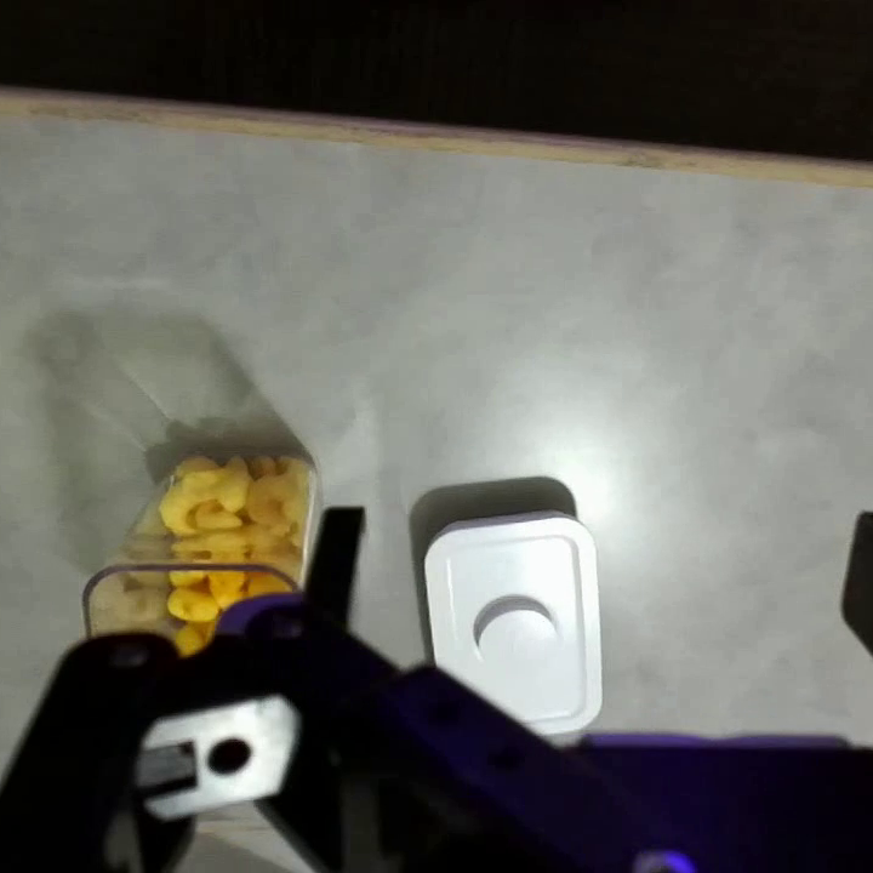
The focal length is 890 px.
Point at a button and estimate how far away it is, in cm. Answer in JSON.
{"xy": [517, 631], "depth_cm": 56.2}
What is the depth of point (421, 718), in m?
0.090
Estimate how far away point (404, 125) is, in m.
0.486
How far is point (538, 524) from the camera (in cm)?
53.8
